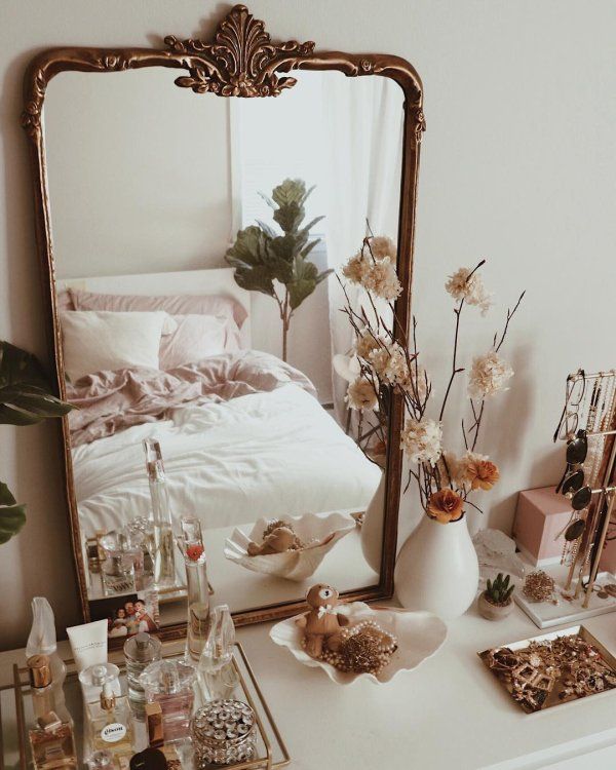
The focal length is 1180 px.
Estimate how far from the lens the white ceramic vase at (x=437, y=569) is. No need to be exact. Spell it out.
One hundred seventy-five centimetres
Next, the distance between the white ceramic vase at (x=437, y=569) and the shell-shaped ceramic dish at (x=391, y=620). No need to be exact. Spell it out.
Ten centimetres
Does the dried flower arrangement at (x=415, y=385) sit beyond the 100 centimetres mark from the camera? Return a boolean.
True
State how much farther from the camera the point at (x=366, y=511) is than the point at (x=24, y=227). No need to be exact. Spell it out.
Twenty-eight centimetres
